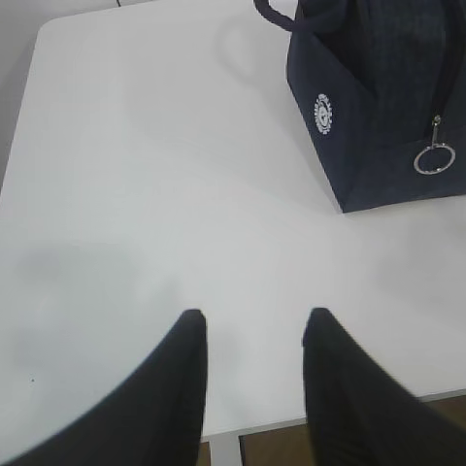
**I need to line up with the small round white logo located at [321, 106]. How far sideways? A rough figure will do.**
61 millimetres right.

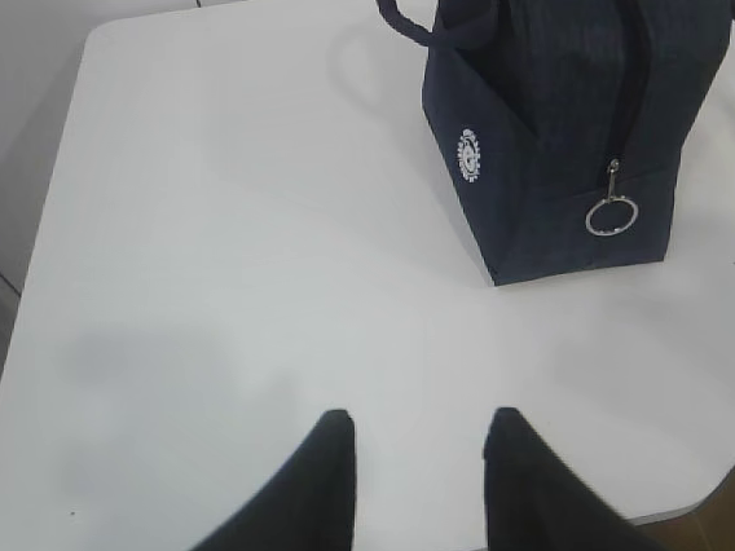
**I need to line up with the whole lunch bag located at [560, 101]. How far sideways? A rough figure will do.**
73 millimetres right.

